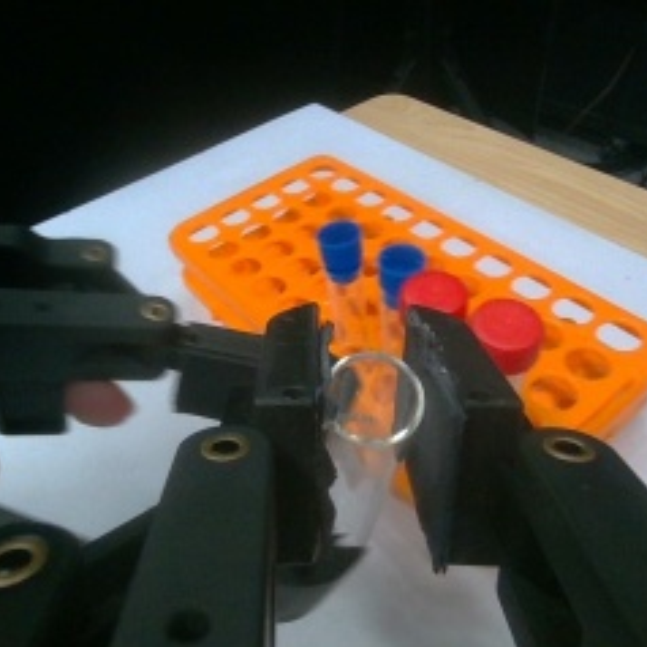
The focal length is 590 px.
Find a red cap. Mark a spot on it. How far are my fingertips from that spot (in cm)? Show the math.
Where the fingertips would meet: at (350, 359), depth ≈ 11.2 cm
Red cap: at (506, 322), depth ≈ 16.5 cm
Forward = object depth - fingertip depth = 16.5 - 11.2 = 5.3 cm
Right of the fingertips ≈ 4.8 cm
Down from the fingertips ≈ -0.7 cm
Total distance = √(forward² + right² + down²) = √(5.3² + 4.8² + (-0.7)²) = 7.2 cm
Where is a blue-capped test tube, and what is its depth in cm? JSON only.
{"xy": [341, 251], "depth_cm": 20.8}
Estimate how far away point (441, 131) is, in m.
0.53
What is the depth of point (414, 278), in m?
0.18
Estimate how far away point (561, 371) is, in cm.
24.0
